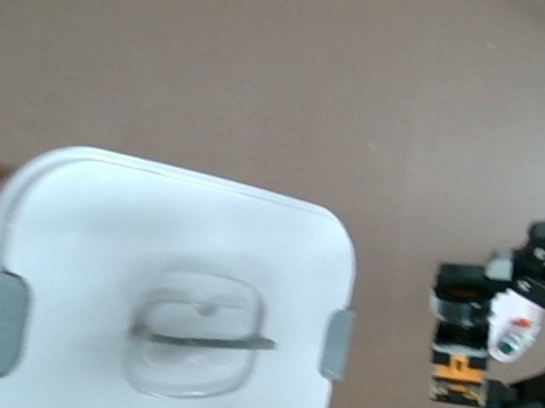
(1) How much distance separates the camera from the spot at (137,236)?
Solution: Approx. 43.9 cm.
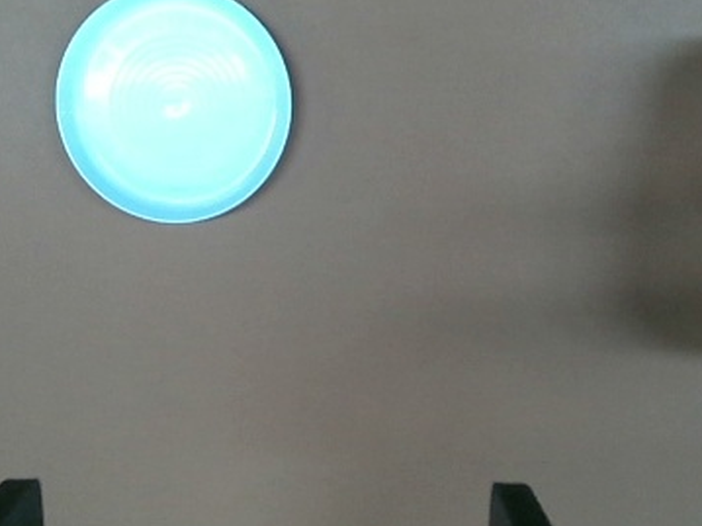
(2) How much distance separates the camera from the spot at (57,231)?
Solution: Approx. 61.5 cm.
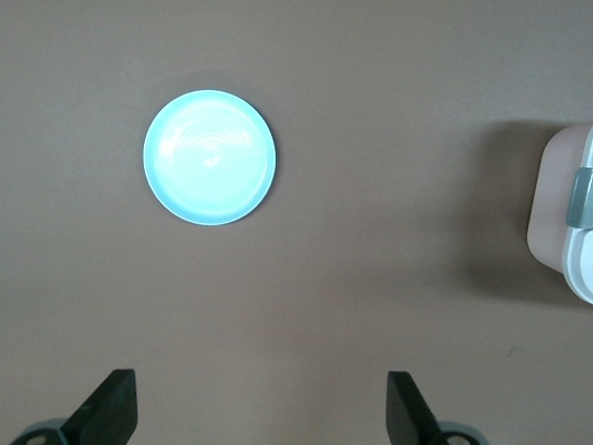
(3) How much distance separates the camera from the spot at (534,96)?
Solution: Approx. 59.5 cm.
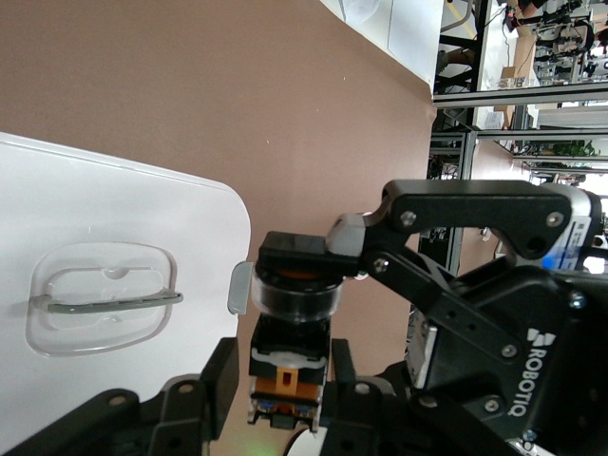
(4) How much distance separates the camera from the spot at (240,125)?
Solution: Approx. 60.7 cm.
